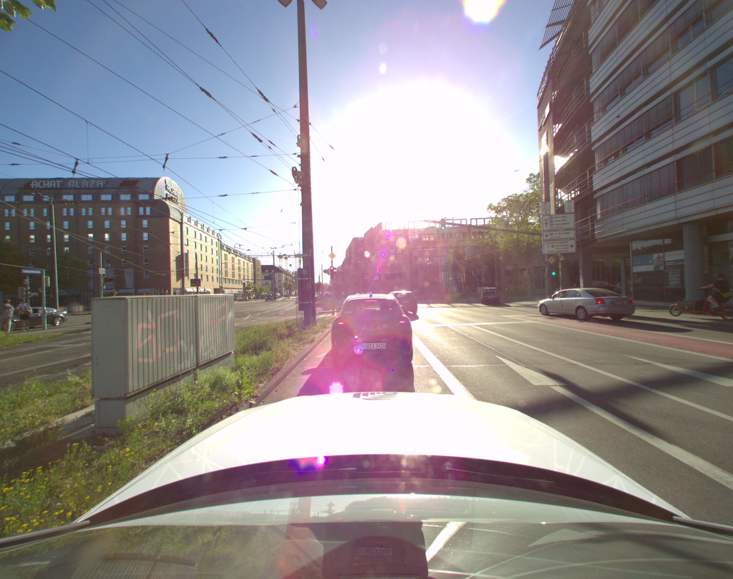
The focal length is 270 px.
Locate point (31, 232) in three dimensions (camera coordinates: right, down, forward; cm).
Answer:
(-7224, -1152, 5825)

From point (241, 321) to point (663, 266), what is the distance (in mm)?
26087

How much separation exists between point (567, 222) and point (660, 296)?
7.03m

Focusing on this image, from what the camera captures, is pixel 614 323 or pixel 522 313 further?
pixel 522 313

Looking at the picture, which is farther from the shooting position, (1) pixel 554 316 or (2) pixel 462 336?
(1) pixel 554 316

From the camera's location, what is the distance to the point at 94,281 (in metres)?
54.5

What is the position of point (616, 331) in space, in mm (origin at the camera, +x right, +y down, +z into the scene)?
(8237, 1444, 9214)

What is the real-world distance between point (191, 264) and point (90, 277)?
22.8m

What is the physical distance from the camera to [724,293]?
10.3 meters

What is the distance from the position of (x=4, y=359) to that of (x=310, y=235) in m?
10.1

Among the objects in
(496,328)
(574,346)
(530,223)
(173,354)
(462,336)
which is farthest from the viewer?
(530,223)

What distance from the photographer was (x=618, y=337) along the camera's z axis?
825 centimetres

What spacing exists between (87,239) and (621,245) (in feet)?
293

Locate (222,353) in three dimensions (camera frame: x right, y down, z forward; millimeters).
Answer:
(-2618, 1138, 4831)

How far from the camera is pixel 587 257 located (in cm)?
2239

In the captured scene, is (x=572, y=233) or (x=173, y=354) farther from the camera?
(x=572, y=233)

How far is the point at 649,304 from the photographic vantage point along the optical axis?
17389mm

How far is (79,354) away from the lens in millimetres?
8557

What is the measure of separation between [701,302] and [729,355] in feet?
25.1

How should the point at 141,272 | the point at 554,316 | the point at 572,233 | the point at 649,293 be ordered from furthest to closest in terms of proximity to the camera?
the point at 141,272 → the point at 572,233 → the point at 649,293 → the point at 554,316

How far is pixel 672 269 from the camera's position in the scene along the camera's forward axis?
1567cm

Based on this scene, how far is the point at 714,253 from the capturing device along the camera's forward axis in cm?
1315

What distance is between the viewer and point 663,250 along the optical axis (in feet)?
53.1
